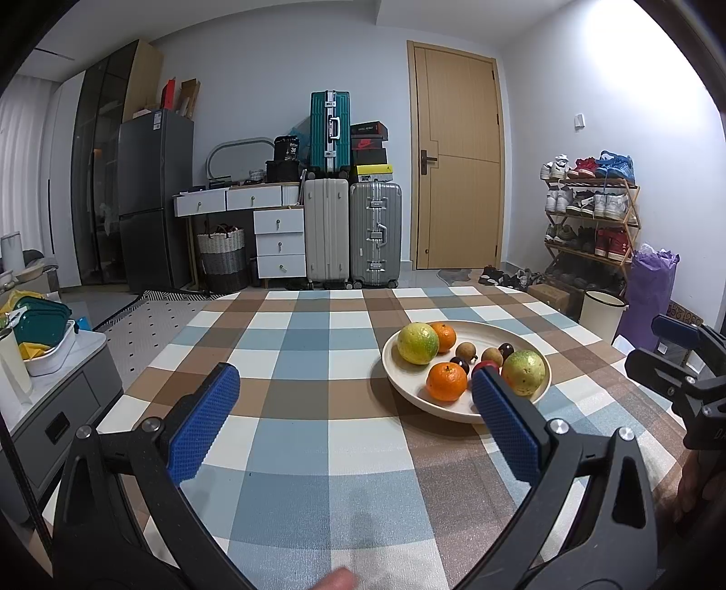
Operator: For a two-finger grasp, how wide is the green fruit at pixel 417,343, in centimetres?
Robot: 6 centimetres
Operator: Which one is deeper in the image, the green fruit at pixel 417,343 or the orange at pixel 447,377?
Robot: Probably the green fruit.
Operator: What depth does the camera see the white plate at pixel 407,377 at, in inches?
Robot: It's 14 inches away.
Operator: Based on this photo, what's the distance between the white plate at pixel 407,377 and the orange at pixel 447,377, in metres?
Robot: Just about 0.07 metres.
